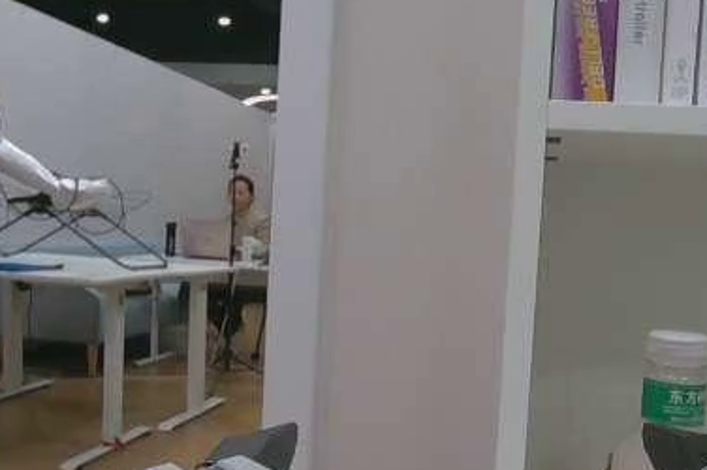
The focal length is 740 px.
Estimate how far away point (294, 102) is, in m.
0.726
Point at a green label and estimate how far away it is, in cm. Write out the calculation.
Pixel: (670, 403)
Edges: (641, 400), (703, 406)
Apparent size = sqrt((703 - 641)^2 + (406 - 400)^2) = 62 px
True size ≈ 3.8 cm
Depth = focal length * true size / apparent size = 740 * 3.8 / 62 = 45.4 cm
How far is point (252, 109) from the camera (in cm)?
713.6
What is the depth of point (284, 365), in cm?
74.1
